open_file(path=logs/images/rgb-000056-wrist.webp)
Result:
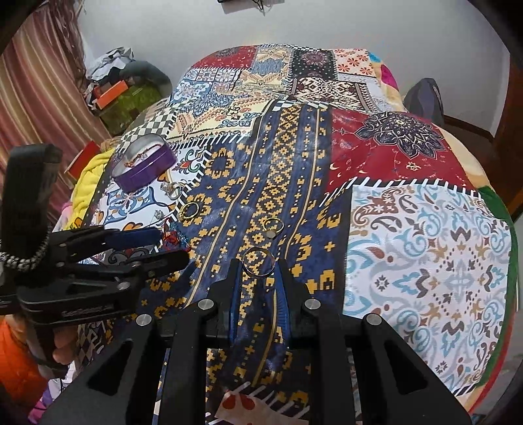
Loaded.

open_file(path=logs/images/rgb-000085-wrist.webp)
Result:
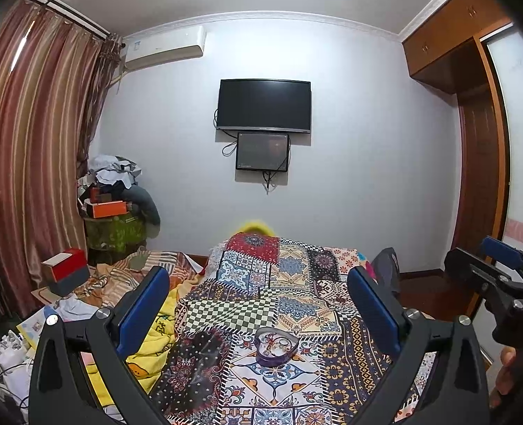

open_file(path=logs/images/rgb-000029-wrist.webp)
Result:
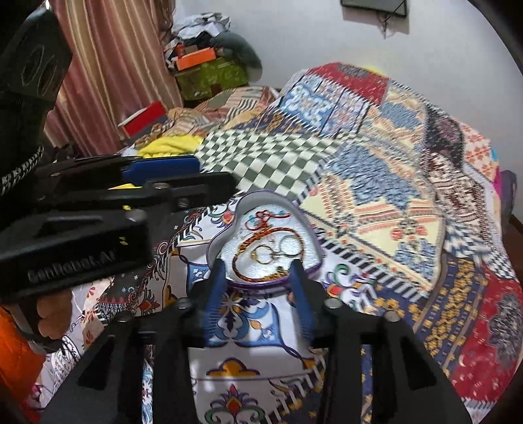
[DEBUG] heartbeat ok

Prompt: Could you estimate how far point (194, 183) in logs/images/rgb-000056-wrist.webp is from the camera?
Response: 23.8 cm

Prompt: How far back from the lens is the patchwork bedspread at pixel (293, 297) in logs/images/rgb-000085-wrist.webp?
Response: 65.2 cm

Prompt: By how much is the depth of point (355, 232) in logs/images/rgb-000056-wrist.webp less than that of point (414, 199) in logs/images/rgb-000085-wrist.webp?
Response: 152.3 cm

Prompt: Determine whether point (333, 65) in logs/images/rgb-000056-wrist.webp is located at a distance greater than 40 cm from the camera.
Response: yes

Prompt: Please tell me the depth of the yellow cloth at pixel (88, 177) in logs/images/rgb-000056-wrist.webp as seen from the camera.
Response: 45.9 cm

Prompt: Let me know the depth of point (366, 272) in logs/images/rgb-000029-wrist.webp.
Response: 16.3 cm

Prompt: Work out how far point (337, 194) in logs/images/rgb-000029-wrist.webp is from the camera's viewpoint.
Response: 21.0 cm

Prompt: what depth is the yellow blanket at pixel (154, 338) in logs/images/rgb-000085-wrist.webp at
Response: 46.4 cm

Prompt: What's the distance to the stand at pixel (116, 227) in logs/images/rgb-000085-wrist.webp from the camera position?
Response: 134.2 cm

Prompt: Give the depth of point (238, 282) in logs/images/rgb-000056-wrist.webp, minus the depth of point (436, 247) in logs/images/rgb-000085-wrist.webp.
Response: -161.0 cm

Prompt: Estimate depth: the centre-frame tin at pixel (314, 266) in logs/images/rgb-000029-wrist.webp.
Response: 15.7 cm

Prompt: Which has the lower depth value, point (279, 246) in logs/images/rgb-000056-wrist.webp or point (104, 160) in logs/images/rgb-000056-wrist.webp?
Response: point (279, 246) in logs/images/rgb-000056-wrist.webp

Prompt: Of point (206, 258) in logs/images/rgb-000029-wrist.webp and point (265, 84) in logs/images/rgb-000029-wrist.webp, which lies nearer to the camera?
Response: point (206, 258) in logs/images/rgb-000029-wrist.webp

